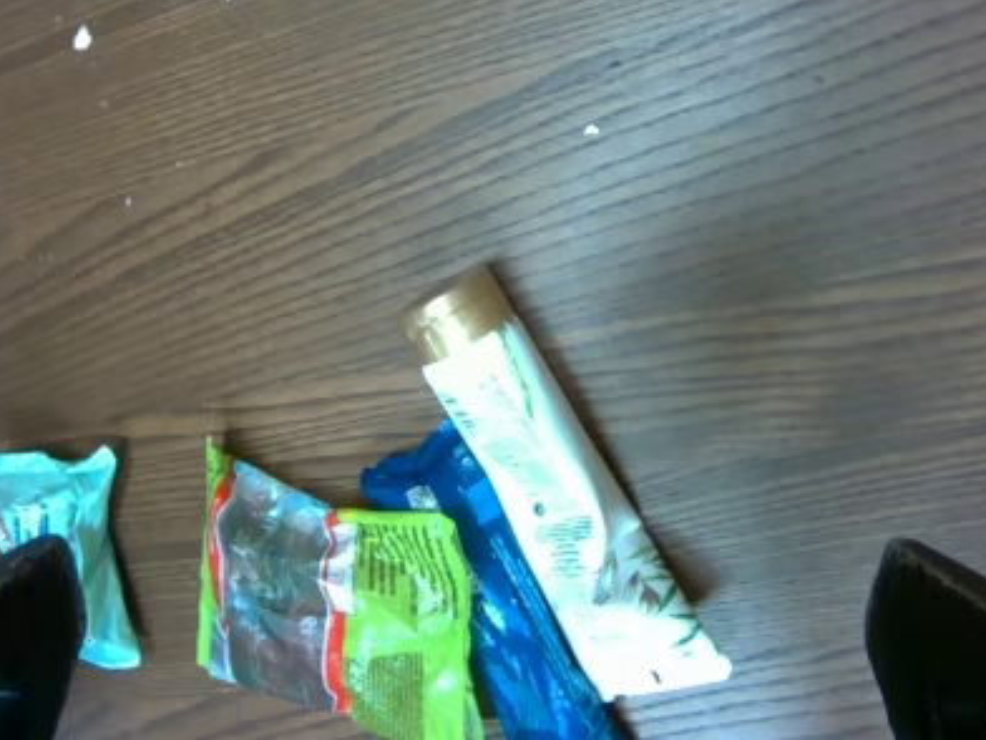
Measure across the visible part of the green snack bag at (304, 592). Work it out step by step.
True size ~ 14.0 cm
Endpoints: (201, 560), (468, 643)
Size in pixels = sqrt((468 - 201)**2 + (643 - 560)**2) = 280 px
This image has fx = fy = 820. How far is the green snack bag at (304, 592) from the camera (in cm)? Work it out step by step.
Depth = focal length * true size / size in pixels = 820 * 14.0 / 280 = 41.0 cm
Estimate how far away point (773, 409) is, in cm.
36.2
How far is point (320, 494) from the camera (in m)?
0.426
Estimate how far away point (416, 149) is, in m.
0.391
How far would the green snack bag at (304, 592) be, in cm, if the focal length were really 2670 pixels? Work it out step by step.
Depth = focal length * true size / size in pixels = 2670 * 14.0 / 280 = 133.5 cm
